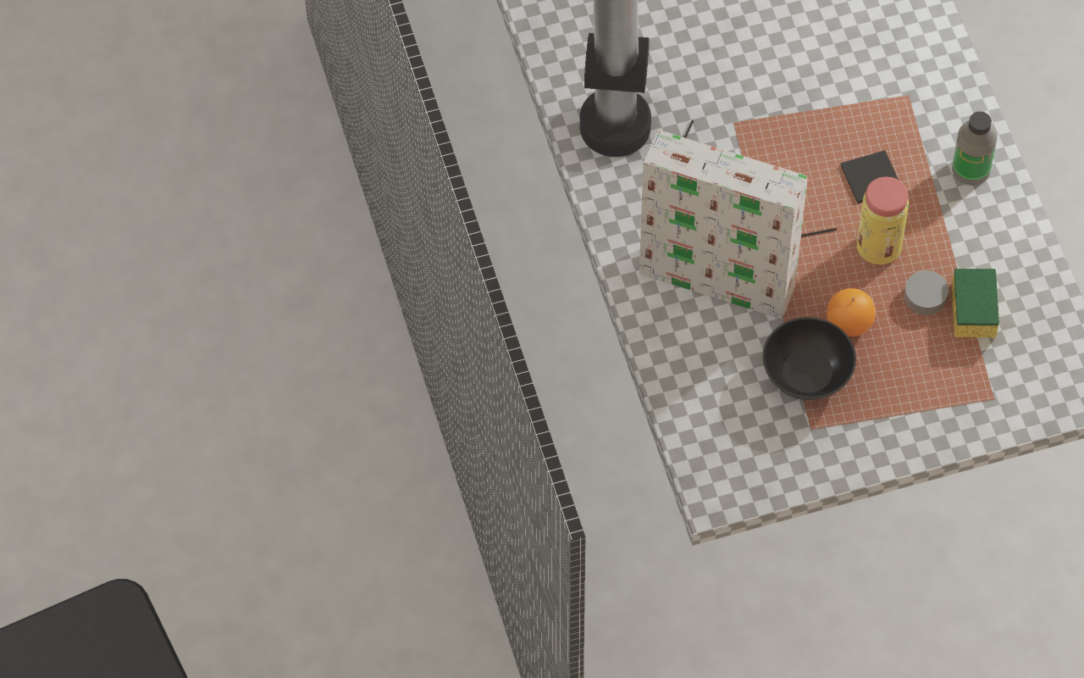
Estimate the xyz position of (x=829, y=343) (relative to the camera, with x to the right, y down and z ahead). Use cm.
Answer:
(38.5, 0.6, 467.2)

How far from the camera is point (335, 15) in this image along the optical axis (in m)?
5.54

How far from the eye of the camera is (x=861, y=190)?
15.760ft

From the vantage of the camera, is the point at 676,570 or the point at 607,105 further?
the point at 676,570

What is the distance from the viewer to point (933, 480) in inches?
218.87

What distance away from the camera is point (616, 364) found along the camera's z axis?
5.67 m

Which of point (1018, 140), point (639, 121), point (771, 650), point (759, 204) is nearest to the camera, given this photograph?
point (759, 204)

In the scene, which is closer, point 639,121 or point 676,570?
point 639,121

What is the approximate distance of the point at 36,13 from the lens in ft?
19.74

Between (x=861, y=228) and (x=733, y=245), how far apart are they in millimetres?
211

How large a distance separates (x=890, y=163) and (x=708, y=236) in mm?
365

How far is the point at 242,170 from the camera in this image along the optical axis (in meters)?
5.86

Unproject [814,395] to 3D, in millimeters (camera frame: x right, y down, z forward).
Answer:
(362, 75, 4639)

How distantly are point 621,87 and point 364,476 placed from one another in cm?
109.9

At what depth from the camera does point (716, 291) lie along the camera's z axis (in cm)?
470.8

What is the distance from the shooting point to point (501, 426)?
4.82 metres

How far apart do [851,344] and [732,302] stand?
7.17 inches
